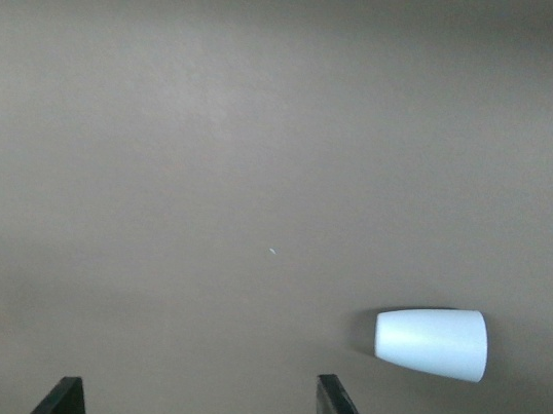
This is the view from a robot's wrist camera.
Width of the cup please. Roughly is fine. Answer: 70 millimetres.
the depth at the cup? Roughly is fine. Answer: 426 millimetres.
